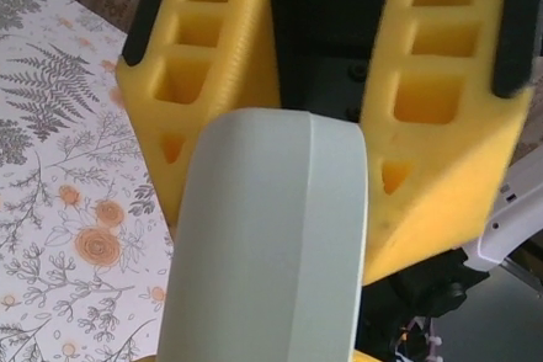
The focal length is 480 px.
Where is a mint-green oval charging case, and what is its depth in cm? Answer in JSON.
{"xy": [265, 301], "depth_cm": 6.3}
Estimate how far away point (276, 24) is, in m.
0.123
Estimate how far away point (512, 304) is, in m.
0.805
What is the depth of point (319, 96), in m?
0.152
